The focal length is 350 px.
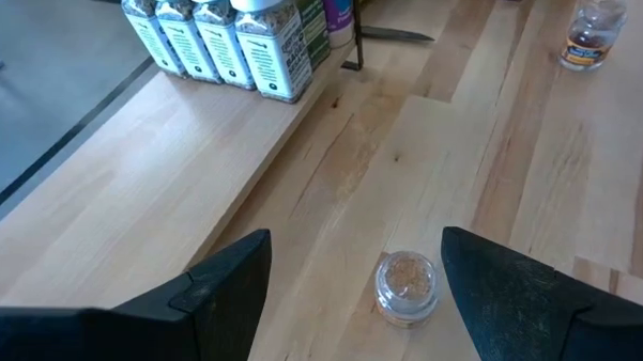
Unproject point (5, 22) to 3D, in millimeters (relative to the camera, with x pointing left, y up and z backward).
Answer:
(2393, 1197, -2616)

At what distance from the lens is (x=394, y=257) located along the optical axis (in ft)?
0.71

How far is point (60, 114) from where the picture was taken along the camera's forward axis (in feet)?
6.07

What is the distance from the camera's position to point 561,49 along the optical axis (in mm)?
374

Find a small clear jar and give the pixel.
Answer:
(407, 288)

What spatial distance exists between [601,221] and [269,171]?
28.4cm

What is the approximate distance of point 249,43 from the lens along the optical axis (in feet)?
0.95

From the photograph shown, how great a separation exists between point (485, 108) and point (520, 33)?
0.430ft

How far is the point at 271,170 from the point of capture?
34.8 cm

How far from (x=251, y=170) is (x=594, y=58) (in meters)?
0.35

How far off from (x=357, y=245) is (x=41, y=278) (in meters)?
0.25

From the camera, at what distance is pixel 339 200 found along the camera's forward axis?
12.41 inches

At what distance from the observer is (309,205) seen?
12.49 inches

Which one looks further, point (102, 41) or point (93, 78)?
point (102, 41)

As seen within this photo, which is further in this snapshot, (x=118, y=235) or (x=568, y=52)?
(x=568, y=52)

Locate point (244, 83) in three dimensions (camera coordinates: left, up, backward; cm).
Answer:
(7.6, 9.6, -34.4)

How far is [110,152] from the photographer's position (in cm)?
33.8

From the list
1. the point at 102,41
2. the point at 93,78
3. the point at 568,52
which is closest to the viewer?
the point at 568,52
